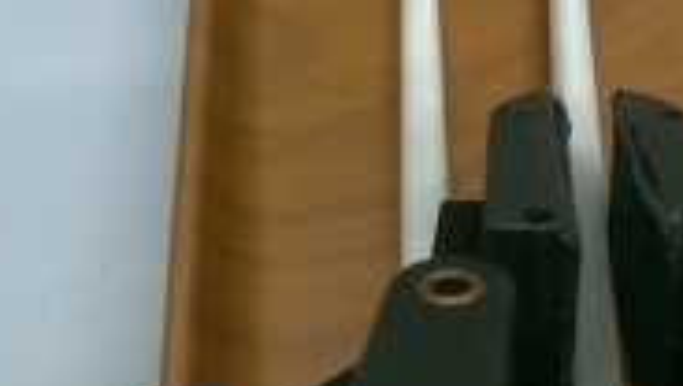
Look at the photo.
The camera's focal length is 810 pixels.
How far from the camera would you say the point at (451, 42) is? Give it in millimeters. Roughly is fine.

128

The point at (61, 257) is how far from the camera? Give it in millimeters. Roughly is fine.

116

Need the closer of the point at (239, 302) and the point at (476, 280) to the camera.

point at (476, 280)

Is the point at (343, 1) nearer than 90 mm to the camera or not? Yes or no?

No.

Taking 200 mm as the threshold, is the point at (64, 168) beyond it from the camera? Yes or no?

No.

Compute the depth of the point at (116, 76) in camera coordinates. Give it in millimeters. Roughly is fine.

131

